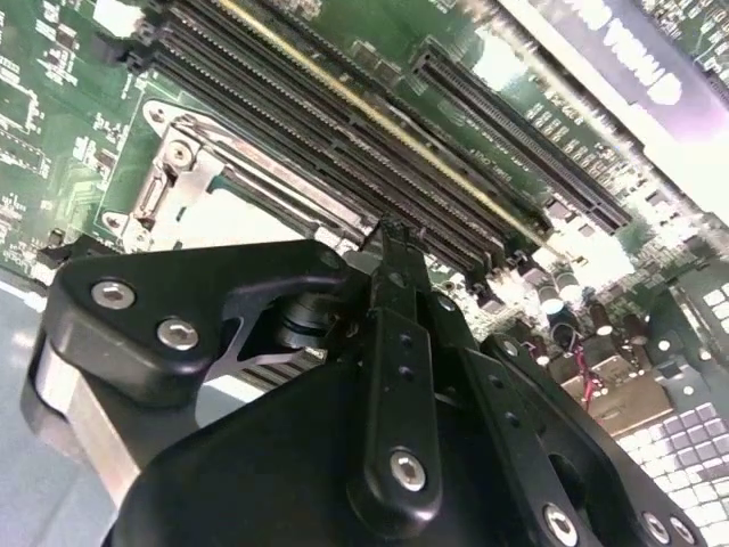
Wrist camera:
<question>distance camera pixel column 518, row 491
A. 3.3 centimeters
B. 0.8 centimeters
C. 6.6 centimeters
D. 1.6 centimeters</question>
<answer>C</answer>
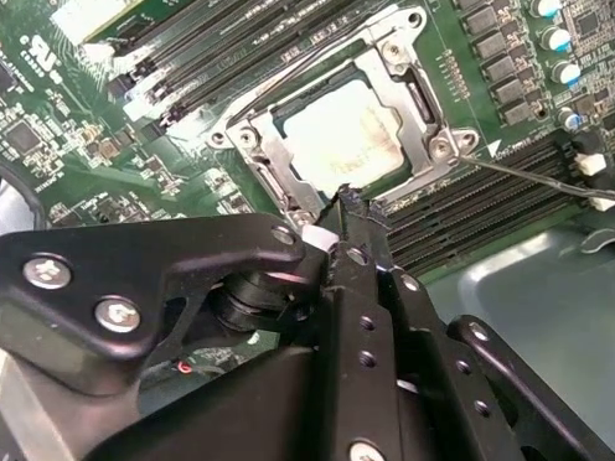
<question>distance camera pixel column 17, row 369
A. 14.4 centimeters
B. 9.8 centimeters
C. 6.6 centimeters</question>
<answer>C</answer>
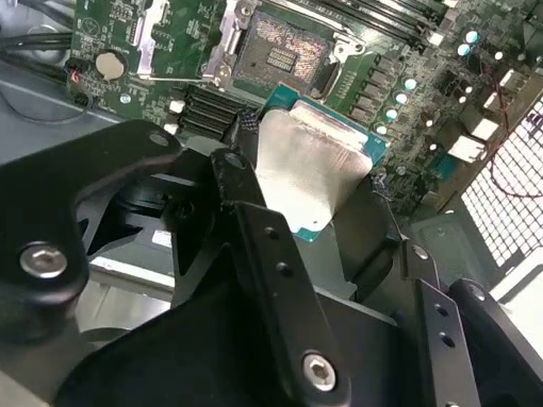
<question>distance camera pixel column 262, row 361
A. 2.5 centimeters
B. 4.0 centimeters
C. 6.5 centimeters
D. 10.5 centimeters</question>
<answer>C</answer>
